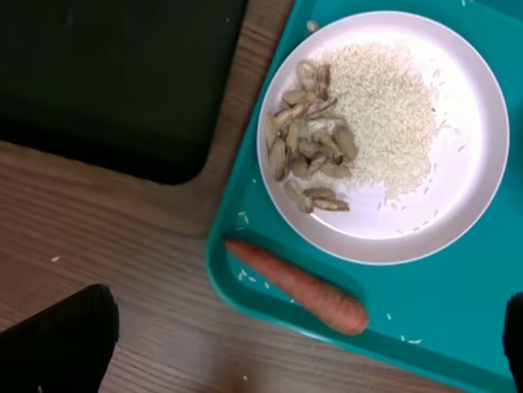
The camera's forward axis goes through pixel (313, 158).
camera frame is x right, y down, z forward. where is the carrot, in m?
(0.020, 0.114, 0.320)
